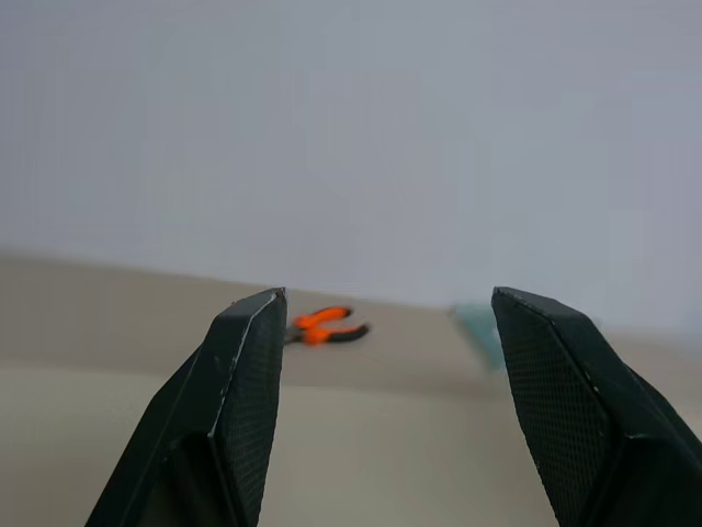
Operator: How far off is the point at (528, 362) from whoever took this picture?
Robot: 84 mm.
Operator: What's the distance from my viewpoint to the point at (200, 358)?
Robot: 68 mm.
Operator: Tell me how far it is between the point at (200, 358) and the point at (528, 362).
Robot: 60 mm.
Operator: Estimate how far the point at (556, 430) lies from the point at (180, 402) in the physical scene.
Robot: 60 mm.
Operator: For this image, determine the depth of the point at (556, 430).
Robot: 72 mm.
